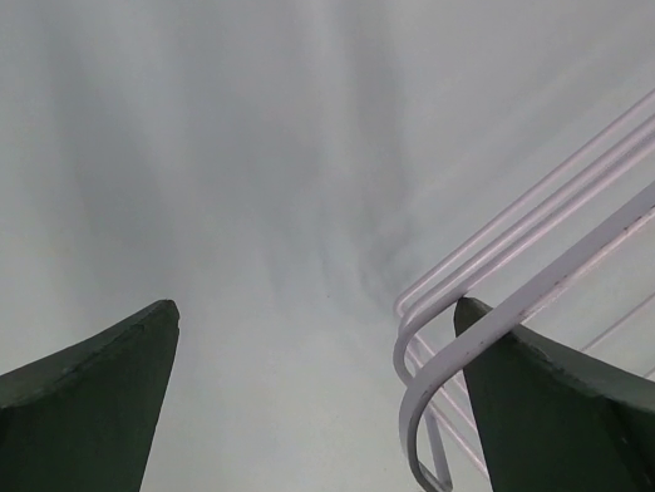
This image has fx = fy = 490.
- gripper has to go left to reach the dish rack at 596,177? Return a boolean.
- False
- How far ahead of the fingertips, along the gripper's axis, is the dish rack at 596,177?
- 8.0 cm.
